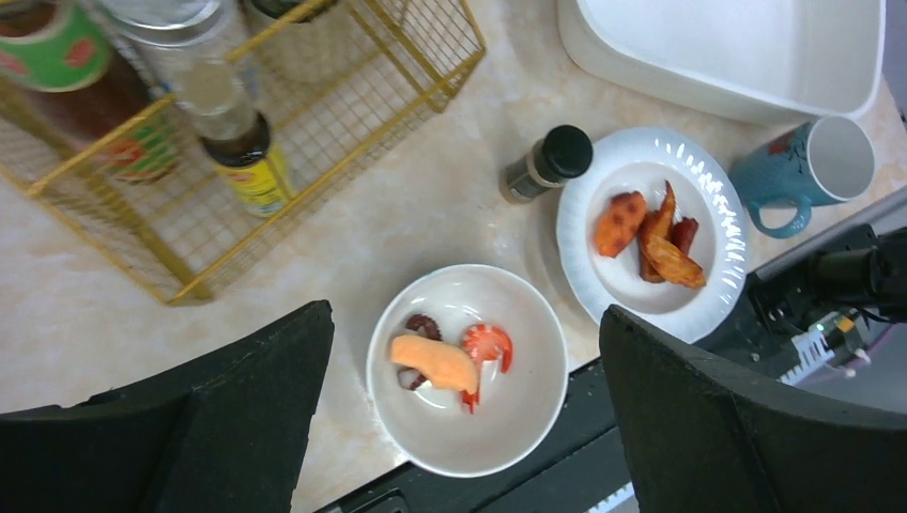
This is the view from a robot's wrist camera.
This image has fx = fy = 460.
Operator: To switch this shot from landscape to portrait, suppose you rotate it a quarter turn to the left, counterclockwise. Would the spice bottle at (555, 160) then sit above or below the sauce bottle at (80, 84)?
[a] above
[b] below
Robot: a
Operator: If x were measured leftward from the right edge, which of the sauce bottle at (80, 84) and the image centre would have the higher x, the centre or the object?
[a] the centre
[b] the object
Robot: b
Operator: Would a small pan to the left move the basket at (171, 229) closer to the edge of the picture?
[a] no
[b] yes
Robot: a
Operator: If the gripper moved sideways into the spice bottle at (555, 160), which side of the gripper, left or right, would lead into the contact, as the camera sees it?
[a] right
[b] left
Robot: a
